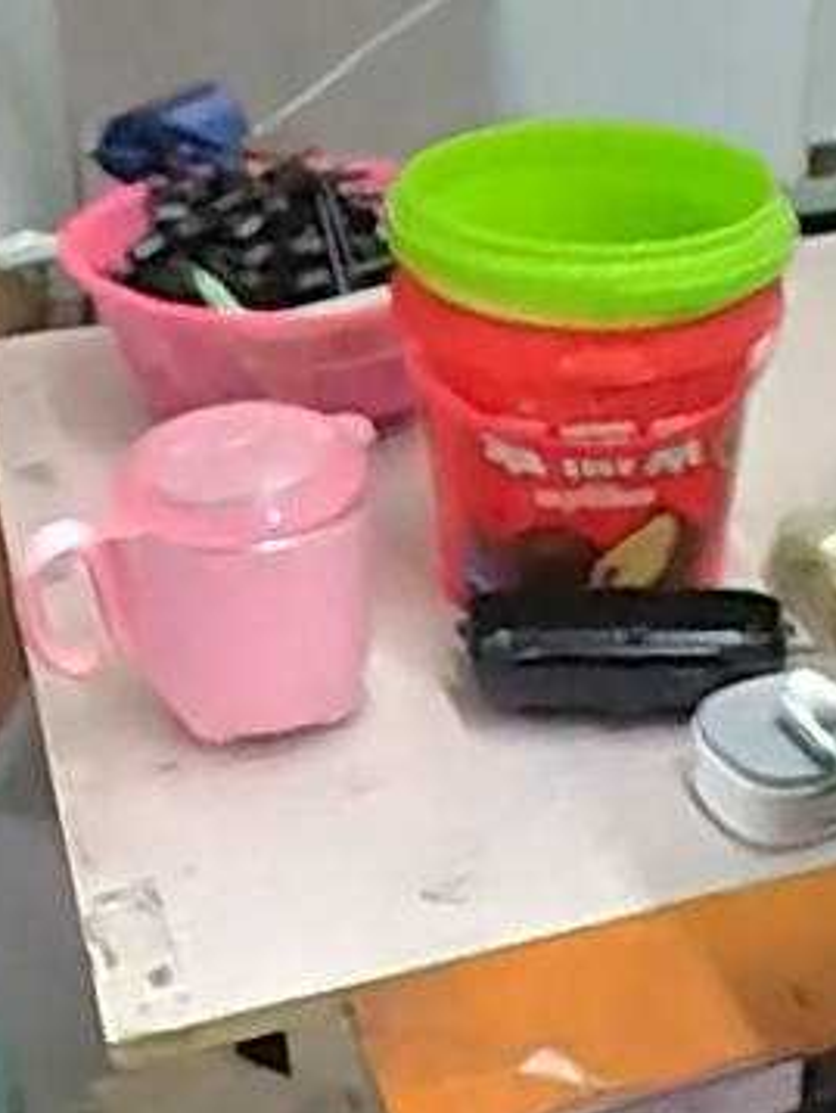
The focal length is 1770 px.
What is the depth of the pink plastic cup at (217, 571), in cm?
57.8
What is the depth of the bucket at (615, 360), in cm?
63.9
